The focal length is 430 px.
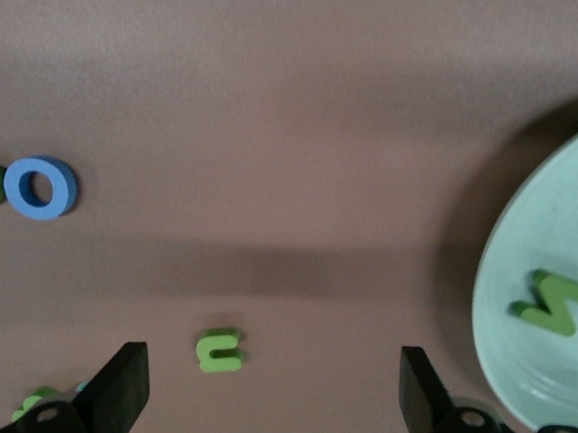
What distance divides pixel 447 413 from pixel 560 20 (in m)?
0.18

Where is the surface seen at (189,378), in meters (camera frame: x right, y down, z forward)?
(-0.059, 0.096, 0.257)

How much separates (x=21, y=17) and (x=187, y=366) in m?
0.20

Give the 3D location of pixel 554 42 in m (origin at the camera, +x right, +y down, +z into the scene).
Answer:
(0.123, -0.081, 0.191)

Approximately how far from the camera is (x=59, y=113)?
0.21 metres

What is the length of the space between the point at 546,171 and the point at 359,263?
0.10m

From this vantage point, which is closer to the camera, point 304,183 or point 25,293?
point 304,183

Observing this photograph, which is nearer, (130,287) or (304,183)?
(304,183)

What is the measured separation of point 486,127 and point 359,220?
77 millimetres

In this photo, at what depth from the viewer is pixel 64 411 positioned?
10.9 centimetres

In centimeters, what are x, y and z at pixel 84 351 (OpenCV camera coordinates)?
(-11.9, 7.9, 25.4)

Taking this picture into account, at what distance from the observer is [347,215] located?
8.72 inches

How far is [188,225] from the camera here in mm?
227

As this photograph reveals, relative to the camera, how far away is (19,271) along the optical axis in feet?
0.78

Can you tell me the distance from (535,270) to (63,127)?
0.25 m

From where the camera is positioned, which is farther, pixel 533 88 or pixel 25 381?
pixel 25 381

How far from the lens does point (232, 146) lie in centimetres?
21.2

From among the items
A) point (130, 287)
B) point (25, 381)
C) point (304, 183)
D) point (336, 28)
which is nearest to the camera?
point (336, 28)

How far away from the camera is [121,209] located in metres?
0.23

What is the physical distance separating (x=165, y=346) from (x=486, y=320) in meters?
0.18

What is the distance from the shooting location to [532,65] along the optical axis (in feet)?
0.64

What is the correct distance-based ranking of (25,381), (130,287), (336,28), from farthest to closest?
(25,381)
(130,287)
(336,28)

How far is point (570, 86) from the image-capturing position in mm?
197
